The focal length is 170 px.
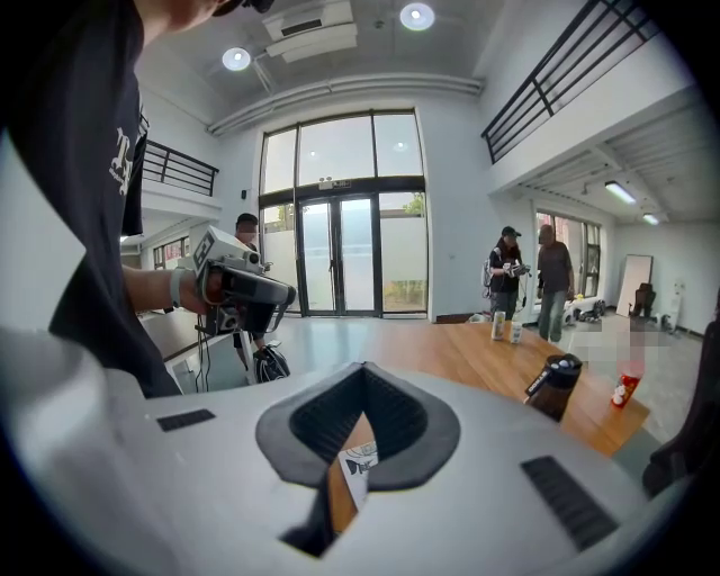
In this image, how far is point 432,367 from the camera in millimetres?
615

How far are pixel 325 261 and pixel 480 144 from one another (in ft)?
13.208

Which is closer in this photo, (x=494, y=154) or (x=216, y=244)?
(x=216, y=244)

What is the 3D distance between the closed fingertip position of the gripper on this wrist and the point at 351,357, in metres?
2.186

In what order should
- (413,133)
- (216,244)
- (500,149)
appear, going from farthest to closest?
(413,133), (500,149), (216,244)

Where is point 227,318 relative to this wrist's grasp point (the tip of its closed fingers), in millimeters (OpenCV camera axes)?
(-192, 0, 103)

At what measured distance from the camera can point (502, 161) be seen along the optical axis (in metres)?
1.950

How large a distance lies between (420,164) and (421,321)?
3124mm

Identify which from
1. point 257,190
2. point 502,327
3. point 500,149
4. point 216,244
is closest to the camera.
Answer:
point 216,244

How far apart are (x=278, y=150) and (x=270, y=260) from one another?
2.671 meters

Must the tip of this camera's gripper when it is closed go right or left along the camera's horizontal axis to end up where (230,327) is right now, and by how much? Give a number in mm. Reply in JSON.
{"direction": "left", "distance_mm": 197}

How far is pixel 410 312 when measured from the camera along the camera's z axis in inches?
133.24

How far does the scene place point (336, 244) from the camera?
331.3cm

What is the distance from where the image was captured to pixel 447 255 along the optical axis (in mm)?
2879

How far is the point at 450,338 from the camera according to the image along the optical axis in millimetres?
848

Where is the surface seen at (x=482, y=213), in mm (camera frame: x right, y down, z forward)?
(2223, -1308, 2673)

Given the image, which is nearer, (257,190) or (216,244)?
(216,244)

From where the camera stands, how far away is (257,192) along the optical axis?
325.5 cm

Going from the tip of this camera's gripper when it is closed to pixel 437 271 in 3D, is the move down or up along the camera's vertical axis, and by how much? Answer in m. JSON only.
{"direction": "up", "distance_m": 0.260}

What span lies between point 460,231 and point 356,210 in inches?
79.35

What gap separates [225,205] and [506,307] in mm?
5686

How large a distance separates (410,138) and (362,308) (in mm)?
3727

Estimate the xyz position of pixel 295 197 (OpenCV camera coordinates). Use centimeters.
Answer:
(-142.5, -180.3, 322.2)

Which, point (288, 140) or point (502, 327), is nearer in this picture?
point (502, 327)

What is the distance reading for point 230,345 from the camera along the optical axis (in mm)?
2214

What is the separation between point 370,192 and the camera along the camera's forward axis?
308.3cm

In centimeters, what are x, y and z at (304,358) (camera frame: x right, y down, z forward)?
(-76.5, 98.1, 204.5)
